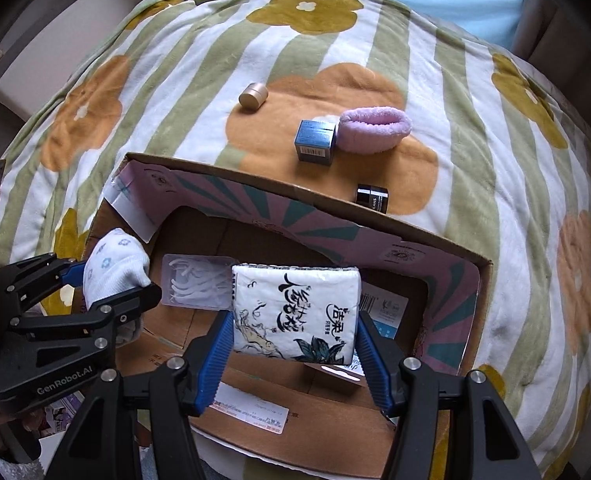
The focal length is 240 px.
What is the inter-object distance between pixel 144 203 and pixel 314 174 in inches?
7.04

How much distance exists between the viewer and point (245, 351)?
0.107 meters

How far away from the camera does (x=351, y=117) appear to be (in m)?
0.213

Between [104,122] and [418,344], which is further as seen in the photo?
[104,122]

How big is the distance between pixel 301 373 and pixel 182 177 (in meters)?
0.200

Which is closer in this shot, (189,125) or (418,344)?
(418,344)

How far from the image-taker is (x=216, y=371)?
0.080 m

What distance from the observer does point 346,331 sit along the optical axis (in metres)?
0.103

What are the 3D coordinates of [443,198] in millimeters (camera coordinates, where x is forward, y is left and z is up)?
(221, -160, 47)

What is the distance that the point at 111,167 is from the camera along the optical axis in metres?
0.288

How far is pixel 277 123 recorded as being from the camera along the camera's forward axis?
0.268m

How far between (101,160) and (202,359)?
16.06 inches

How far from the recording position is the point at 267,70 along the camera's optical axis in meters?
0.295

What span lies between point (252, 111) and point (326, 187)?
5.92 inches

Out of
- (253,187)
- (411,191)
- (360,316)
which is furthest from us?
(411,191)

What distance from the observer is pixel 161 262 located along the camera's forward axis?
0.785ft

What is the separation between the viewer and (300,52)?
0.293 meters

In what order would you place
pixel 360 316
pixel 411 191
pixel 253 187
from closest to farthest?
pixel 360 316
pixel 253 187
pixel 411 191

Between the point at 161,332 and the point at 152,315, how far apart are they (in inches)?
0.92

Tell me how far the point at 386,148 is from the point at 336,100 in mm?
100

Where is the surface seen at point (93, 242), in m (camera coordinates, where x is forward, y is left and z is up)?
(0.149, 0.171, 0.001)

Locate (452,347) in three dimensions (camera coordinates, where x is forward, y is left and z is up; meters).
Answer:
(0.130, -0.112, -0.074)

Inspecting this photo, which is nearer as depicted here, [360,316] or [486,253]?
[360,316]
